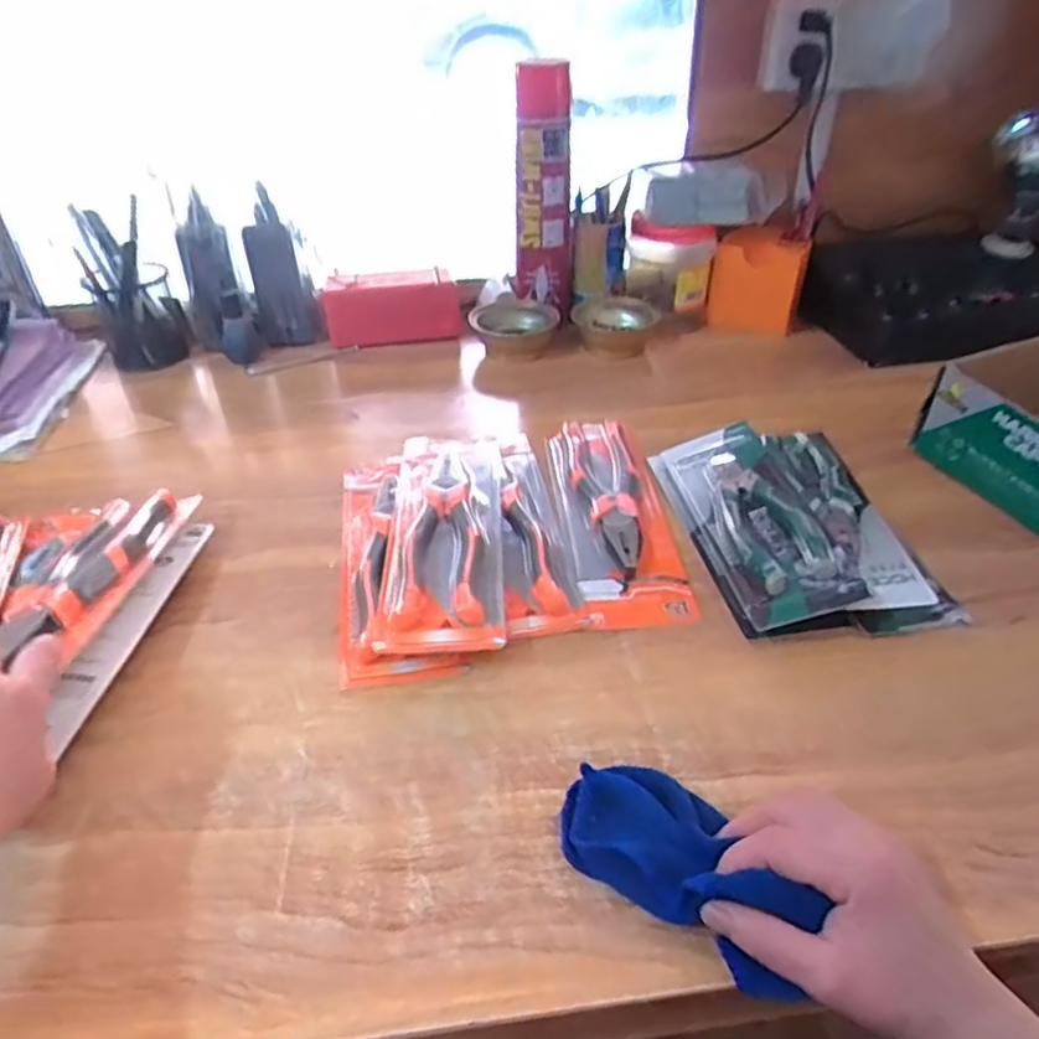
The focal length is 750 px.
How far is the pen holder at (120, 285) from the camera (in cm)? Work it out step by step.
Edges: (93, 210), (160, 369)
Real size across the line of sight: about 19.2 cm
Apparent size = sqrt((160 - 93)^2 + (369 - 210)^2) = 173 px
Depth = focal length * real size / apparent size = 750 * 19.2 / 173 = 83.2 cm
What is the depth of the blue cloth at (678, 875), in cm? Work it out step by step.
Edges: (560, 813), (807, 998)
Real size across the line of sight: about 14.9 cm
Apparent size = sqrt((807 - 560)^2 + (998 - 813)^2) = 309 px
Depth = focal length * real size / apparent size = 750 * 14.9 / 309 = 36.2 cm
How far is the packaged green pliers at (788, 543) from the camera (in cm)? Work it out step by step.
Edges: (650, 459), (967, 621)
Real size across the line of sight: about 27.5 cm
Apparent size = sqrt((967 - 650)^2 + (621 - 459)^2) = 356 px
Depth = focal length * real size / apparent size = 750 * 27.5 / 356 = 57.9 cm
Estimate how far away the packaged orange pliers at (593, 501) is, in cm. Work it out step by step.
Edges: (601, 421), (643, 628)
Real size across the line of sight: about 17.0 cm
Apparent size = sqrt((643 - 601)^2 + (628 - 421)^2) = 211 px
Depth = focal length * real size / apparent size = 750 * 17.0 / 211 = 60.4 cm
